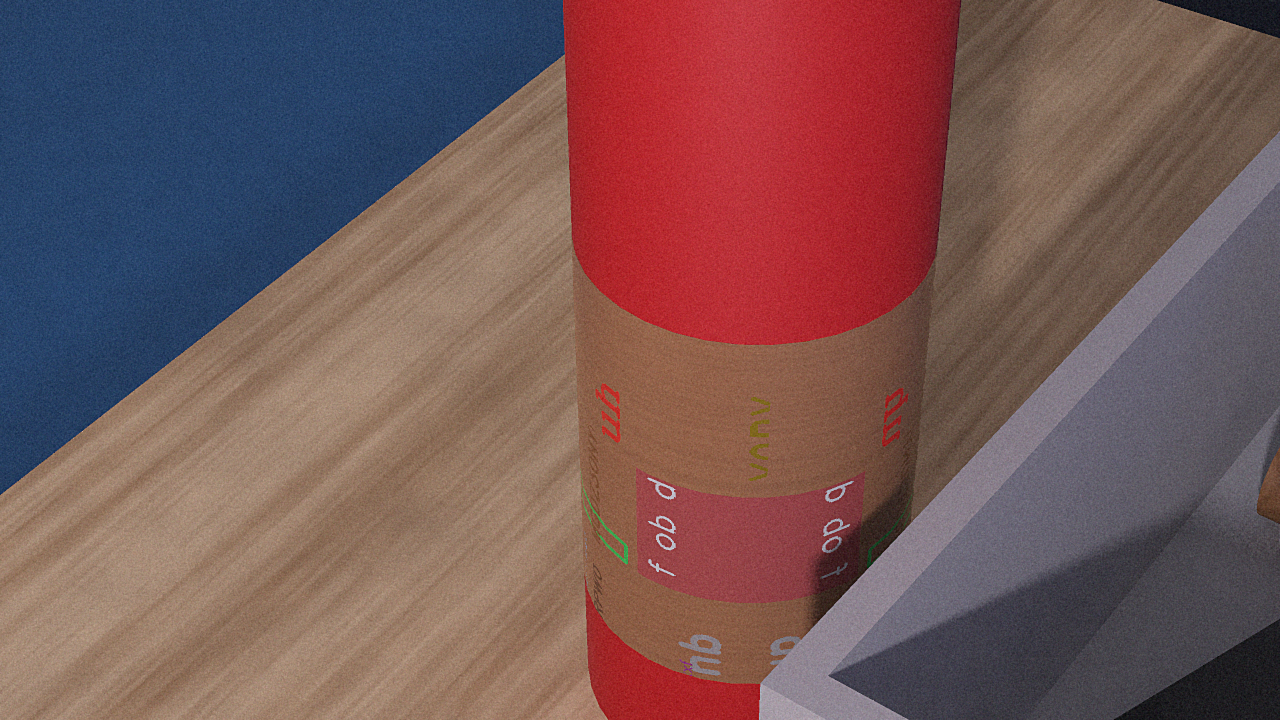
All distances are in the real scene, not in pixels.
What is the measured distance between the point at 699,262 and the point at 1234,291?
0.20 meters

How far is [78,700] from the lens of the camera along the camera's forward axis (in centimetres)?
62.1

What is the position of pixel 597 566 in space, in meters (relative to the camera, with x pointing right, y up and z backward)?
(-0.011, -0.054, -0.579)

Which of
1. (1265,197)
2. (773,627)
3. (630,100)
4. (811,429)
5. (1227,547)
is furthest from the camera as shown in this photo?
(1227,547)

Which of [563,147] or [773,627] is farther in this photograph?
[563,147]

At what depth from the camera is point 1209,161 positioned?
81.4 cm

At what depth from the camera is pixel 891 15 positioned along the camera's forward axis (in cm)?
45.1

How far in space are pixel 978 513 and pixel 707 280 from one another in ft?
0.28

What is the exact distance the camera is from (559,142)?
2.716ft

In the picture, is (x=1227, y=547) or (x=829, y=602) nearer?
(x=829, y=602)

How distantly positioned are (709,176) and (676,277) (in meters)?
0.03

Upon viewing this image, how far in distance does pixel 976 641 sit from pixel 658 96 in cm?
16.9

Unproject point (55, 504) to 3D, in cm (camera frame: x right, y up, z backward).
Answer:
(-18.1, -4.5, -68.2)

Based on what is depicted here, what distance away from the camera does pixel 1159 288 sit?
0.57 m

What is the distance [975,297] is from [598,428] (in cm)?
24.9

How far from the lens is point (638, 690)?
0.59 m

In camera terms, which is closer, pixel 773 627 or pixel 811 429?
pixel 811 429

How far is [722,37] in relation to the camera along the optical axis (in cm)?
44.6

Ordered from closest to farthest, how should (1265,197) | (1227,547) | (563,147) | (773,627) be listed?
(773,627) → (1265,197) → (1227,547) → (563,147)

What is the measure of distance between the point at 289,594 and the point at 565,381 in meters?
0.12

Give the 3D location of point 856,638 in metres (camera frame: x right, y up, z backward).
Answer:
(0.047, -0.060, -0.476)

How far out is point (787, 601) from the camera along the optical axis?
21.74 inches

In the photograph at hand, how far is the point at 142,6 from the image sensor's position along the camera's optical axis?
2169mm
